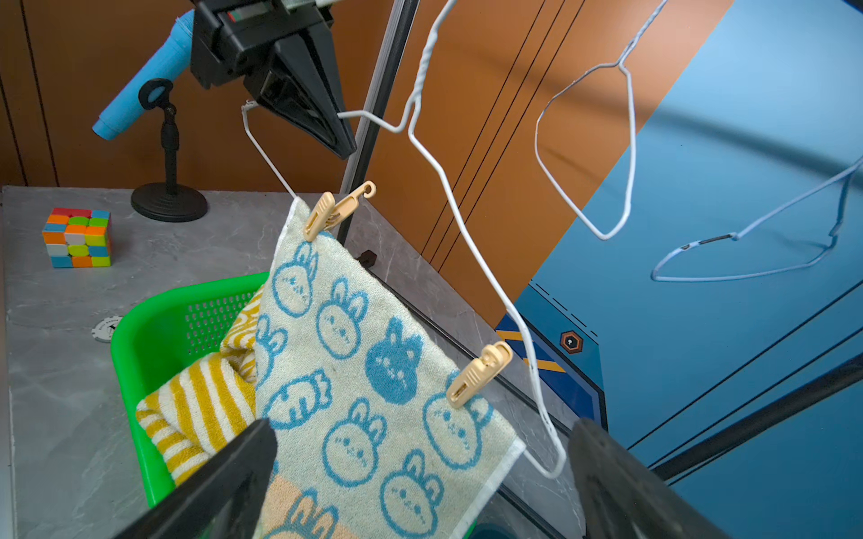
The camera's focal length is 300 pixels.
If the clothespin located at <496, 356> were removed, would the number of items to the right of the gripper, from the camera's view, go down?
yes

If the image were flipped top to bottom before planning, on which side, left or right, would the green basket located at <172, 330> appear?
left

